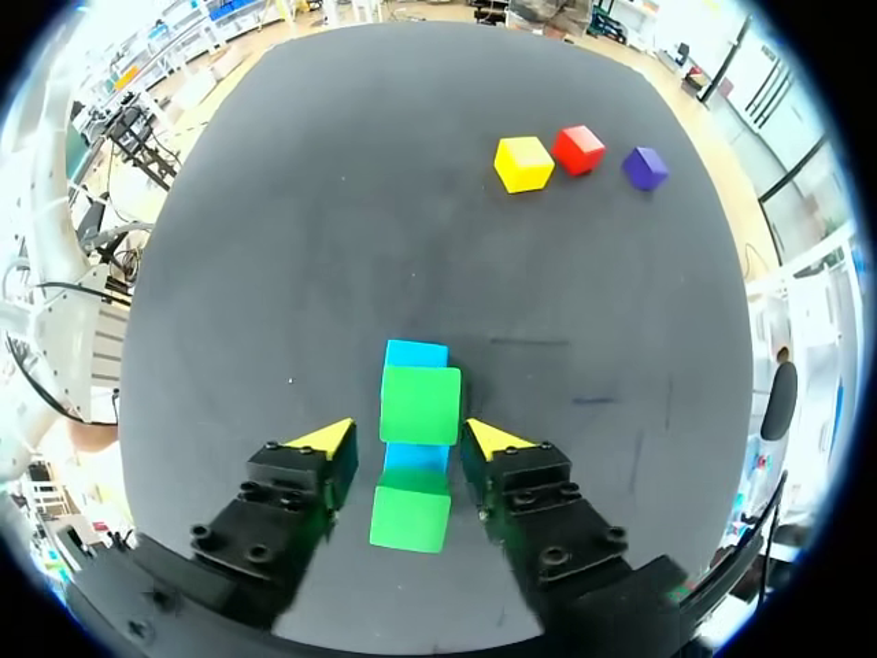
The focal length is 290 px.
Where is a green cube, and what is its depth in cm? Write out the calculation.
Pixel: (421, 396)
Edge pixels: (382, 403), (460, 407)
Span in the image = √((460 − 382)² + (407 − 403)²) = 78 px
True span ≈ 2.9 cm
Depth = focal length × true span ÷ span in the image = 290 × 2.9 ÷ 78 = 10.8 cm
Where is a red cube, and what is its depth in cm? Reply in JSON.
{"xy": [577, 150], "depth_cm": 17.1}
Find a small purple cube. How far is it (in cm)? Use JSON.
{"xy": [644, 165], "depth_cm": 16.8}
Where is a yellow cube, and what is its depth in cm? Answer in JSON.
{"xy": [525, 165], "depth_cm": 16.2}
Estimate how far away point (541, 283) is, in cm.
17.5
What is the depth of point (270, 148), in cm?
21.3
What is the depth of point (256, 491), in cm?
6.2
